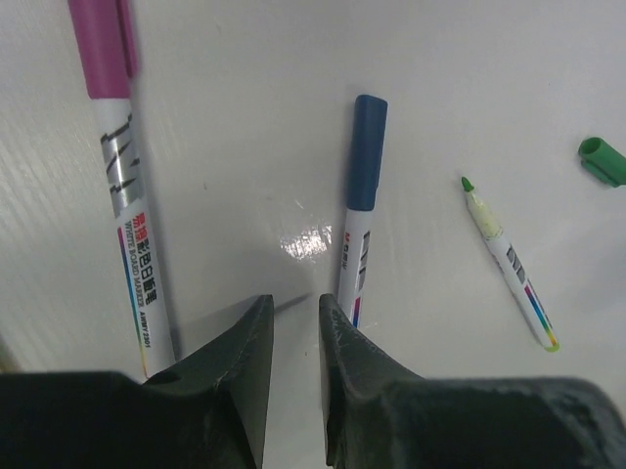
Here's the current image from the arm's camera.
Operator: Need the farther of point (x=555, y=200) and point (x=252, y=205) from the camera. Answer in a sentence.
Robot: Between point (x=555, y=200) and point (x=252, y=205), the more distant from the lens is point (x=555, y=200).
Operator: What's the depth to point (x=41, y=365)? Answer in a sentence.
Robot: The picture puts point (x=41, y=365) at a depth of 12.5 centimeters.
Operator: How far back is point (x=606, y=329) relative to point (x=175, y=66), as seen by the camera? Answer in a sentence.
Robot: The extra depth of point (x=606, y=329) over point (x=175, y=66) is 14.1 centimeters.
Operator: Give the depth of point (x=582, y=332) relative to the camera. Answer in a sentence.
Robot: Measured from the camera, point (x=582, y=332) is 24.5 centimeters away.
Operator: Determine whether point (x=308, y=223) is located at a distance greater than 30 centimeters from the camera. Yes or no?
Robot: No
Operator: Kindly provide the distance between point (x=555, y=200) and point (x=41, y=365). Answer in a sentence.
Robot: Point (x=555, y=200) and point (x=41, y=365) sit about 23.7 centimeters from each other.
